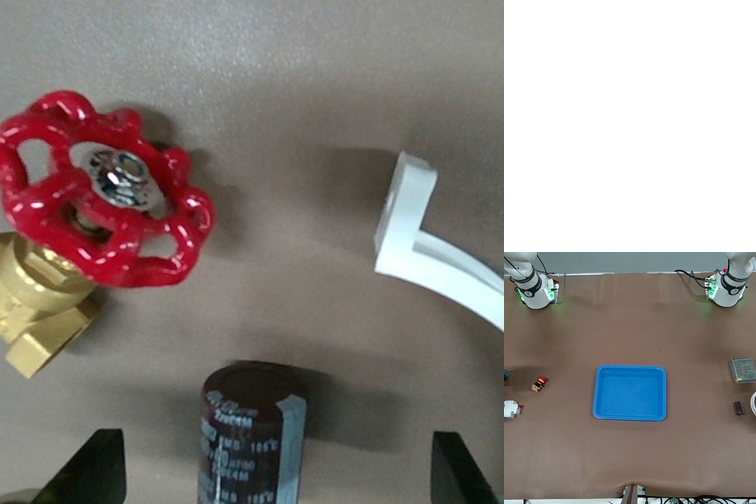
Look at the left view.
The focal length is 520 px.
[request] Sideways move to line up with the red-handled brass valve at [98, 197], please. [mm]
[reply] 33 mm to the left
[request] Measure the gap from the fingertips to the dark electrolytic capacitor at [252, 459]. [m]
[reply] 0.03 m
